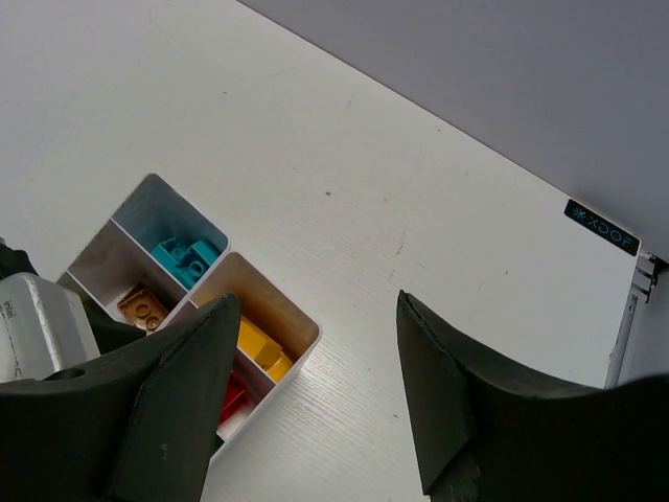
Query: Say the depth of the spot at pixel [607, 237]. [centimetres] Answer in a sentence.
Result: Measured from the camera, the spot at pixel [607, 237] is 55.4cm away.
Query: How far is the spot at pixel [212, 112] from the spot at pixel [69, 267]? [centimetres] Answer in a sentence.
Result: The spot at pixel [69, 267] lies at a distance from the spot at pixel [212, 112] of about 29.6cm.
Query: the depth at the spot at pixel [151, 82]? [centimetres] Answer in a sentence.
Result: The spot at pixel [151, 82] sits 54.4cm from the camera.
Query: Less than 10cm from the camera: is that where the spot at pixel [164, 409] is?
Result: Yep
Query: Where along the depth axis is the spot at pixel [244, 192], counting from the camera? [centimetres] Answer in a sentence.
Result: From the lens, the spot at pixel [244, 192] is about 49.2cm away.
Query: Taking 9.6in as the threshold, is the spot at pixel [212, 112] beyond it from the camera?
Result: Yep
